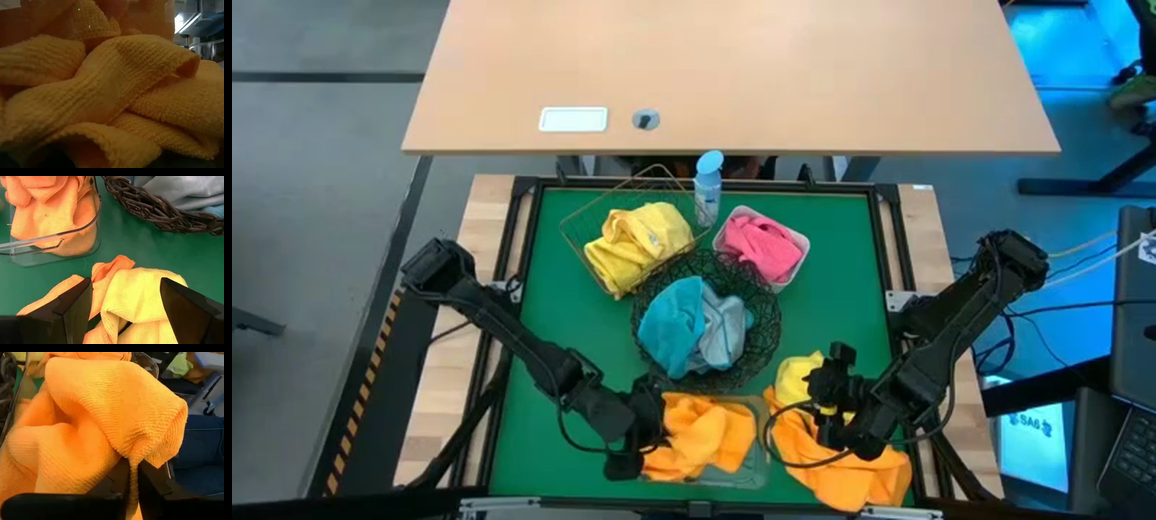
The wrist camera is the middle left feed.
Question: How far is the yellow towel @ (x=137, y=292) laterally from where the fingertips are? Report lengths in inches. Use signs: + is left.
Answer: -0.7

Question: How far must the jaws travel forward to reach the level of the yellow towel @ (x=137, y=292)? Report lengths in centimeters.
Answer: 5.9

